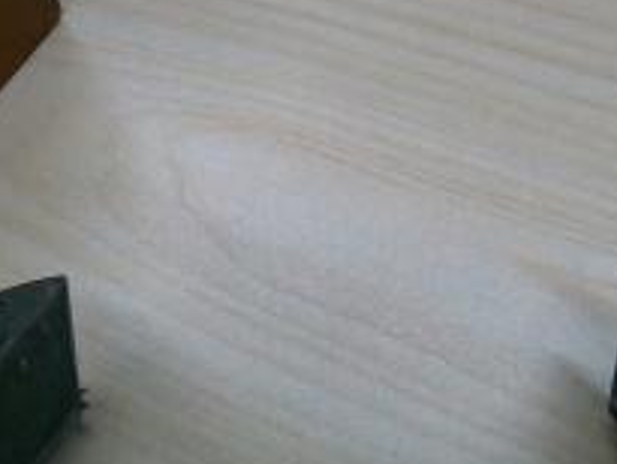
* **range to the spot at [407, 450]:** 3.8 inches.
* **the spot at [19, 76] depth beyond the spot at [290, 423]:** 1.4 inches.
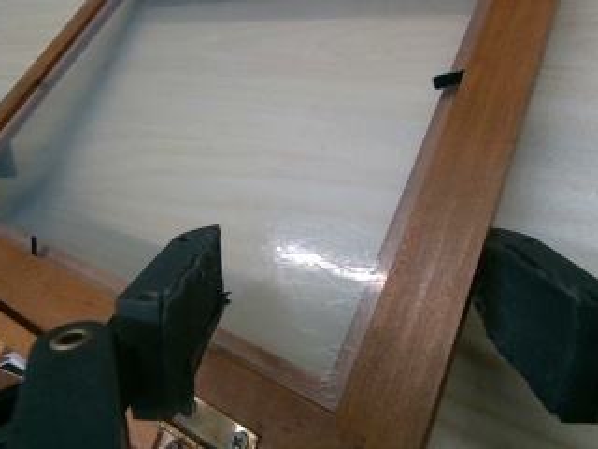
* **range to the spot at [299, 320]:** 5.7 inches.
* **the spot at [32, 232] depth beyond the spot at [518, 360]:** 6.1 inches.
